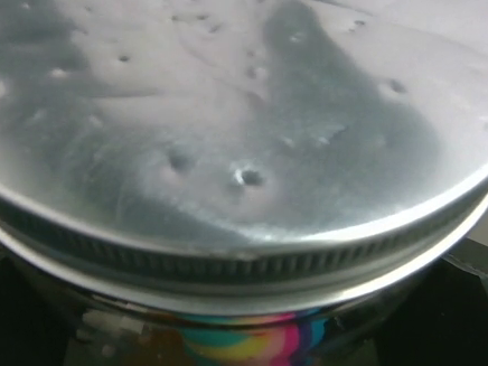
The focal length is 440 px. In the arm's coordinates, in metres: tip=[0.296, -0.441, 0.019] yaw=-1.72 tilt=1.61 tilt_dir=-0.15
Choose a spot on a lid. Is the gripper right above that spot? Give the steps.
Lid: at (268, 95)
Going straight down, the gripper lands at: (220, 198)
Gap right in the image ≈ 0.007 m
Gap up in the image ≈ -0.049 m (measured in the arm's xy plane; from this camera angle, the point appears above the landing spot)
Image right, in the arm's axes = (cos(yaw), sin(yaw)) = (cos(-1.72), sin(-1.72)) = (-0.149, -0.989)
Image up, in the arm's axes = (-sin(yaw), cos(yaw)) = (0.989, -0.149)
Move = gap right × image right + gap up × image up = 0.007 × (-0.149, -0.989) + (-0.049) × (0.989, -0.149) = (-0.050, 0.000) m
New position = tip + move = (0.296, -0.441) + (-0.050, 0.000) = (0.246, -0.441) m
Distance to move = √((-0.050)² + 0.000²) = 0.050 m
Lined up (within 0.02 m)? 0.050 ≥ 0.02, so no
